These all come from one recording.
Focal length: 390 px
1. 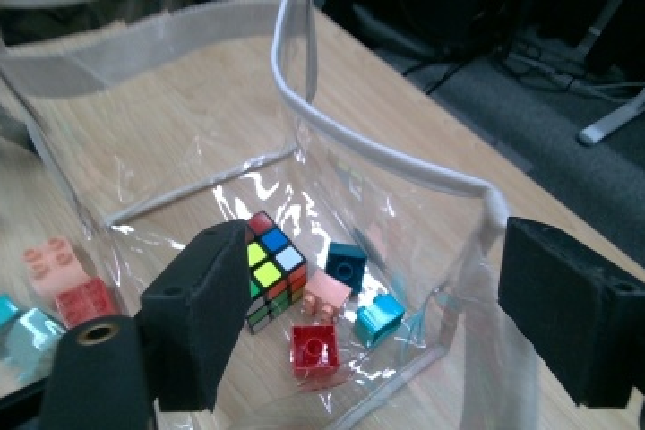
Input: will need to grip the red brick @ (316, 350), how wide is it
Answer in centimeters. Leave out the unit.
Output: 3.4
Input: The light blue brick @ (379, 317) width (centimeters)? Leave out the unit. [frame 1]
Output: 2.6
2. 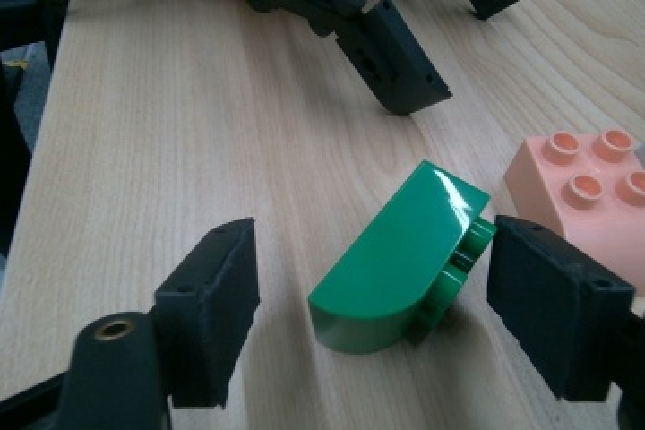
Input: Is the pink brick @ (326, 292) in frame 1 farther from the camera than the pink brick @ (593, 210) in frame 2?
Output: yes
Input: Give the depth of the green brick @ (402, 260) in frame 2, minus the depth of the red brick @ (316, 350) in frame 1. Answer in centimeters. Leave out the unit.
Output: -19.6
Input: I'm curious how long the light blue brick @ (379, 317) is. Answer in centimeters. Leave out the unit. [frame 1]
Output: 3.9
